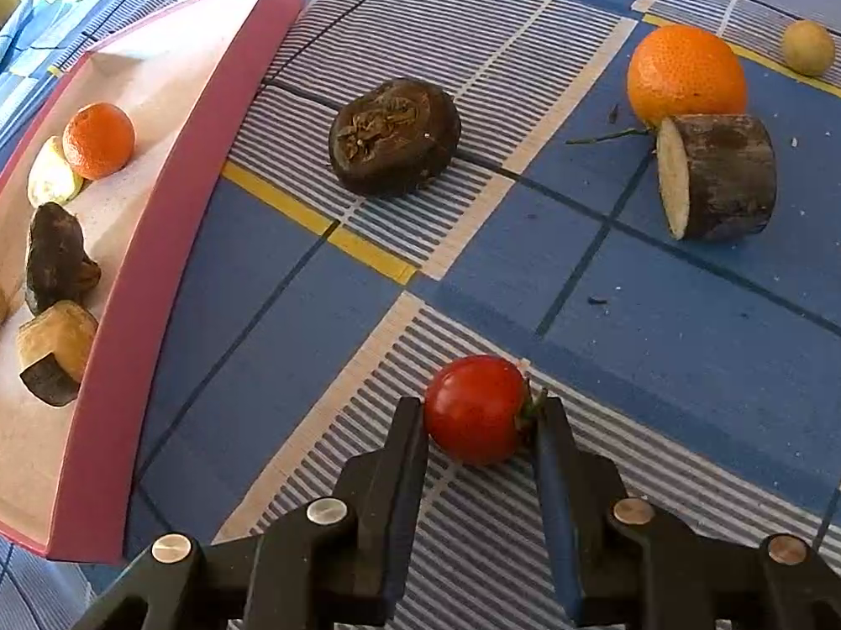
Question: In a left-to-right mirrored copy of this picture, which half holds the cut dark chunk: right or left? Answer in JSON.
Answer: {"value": "left"}

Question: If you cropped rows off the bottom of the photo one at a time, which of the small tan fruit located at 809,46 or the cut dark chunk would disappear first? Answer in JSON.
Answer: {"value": "the cut dark chunk"}

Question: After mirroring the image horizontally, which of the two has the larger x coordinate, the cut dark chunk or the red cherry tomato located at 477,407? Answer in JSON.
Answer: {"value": "the red cherry tomato"}

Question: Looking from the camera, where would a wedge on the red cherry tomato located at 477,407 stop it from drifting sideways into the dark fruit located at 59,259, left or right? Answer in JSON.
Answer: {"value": "left"}

